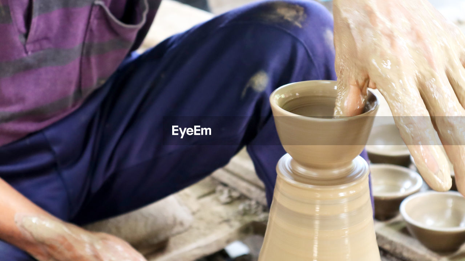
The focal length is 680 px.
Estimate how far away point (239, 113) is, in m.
0.666
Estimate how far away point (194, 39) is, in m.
0.691
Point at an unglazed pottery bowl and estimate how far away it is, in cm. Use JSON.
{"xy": [319, 124], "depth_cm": 48.6}
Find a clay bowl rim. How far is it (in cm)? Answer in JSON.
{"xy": [315, 119], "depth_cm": 48.7}
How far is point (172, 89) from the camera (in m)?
0.687
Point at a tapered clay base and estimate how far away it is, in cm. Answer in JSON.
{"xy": [320, 217], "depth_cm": 51.0}
